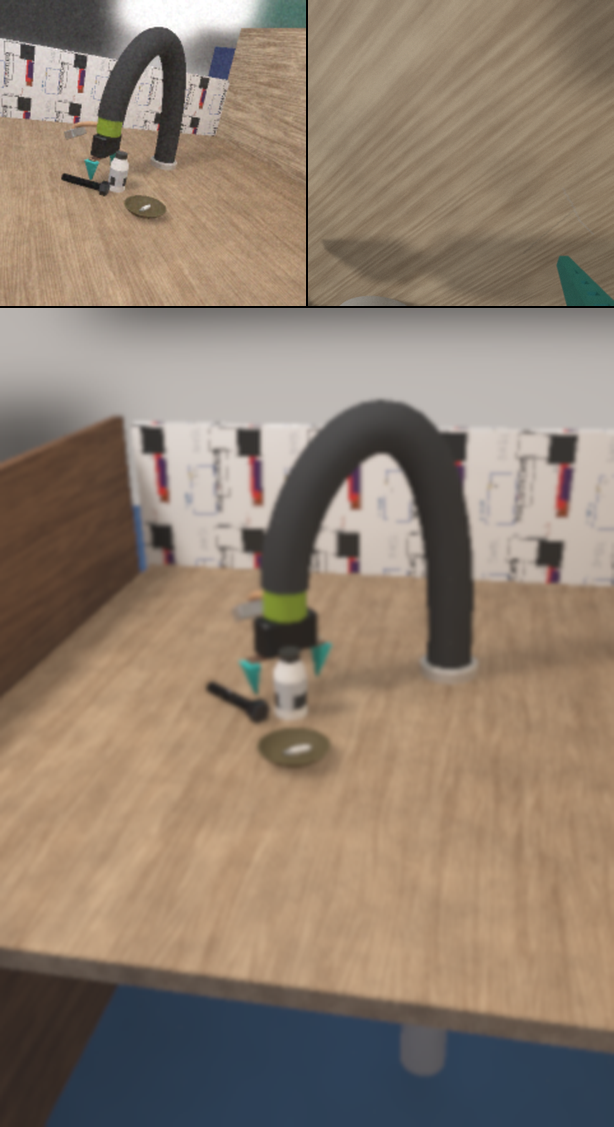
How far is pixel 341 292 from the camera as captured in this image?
0.467 ft

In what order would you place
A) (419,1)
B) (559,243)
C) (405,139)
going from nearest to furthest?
(419,1) → (405,139) → (559,243)

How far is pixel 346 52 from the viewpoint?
0.261ft

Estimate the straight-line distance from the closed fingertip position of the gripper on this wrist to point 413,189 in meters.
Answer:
0.033

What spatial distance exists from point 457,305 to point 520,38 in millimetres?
139

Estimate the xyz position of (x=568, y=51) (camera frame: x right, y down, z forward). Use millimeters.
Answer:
(32, -30, 80)

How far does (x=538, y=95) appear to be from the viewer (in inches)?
3.41

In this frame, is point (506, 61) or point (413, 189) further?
point (413, 189)

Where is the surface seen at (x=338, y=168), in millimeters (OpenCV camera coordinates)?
(-46, 6, 101)

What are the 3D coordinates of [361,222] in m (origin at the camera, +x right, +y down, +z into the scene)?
(-0.043, 0.030, 0.116)

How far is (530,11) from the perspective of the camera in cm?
7.4

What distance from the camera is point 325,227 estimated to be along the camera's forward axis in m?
0.117

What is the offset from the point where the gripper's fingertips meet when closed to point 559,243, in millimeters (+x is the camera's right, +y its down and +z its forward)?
(57, -4, 10)

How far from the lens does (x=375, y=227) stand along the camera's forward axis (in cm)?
11.7

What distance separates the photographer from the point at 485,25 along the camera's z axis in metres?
0.076

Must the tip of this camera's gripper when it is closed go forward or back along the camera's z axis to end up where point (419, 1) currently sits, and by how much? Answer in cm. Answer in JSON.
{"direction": "back", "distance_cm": 4.1}

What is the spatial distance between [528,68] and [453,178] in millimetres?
48

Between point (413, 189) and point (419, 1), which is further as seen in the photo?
point (413, 189)

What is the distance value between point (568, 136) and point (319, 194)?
0.322 ft

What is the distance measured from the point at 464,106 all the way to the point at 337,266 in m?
0.103

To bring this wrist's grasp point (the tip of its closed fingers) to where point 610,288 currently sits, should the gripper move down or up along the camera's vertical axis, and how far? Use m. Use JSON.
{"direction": "down", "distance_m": 0.026}

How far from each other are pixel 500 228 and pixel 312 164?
0.080 meters

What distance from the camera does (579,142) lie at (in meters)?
0.096

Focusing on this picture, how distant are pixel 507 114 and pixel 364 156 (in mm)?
54

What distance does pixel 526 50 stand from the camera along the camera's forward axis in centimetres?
8.0

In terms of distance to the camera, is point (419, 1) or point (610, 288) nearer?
point (419, 1)

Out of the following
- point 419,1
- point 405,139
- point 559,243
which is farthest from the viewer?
point 559,243
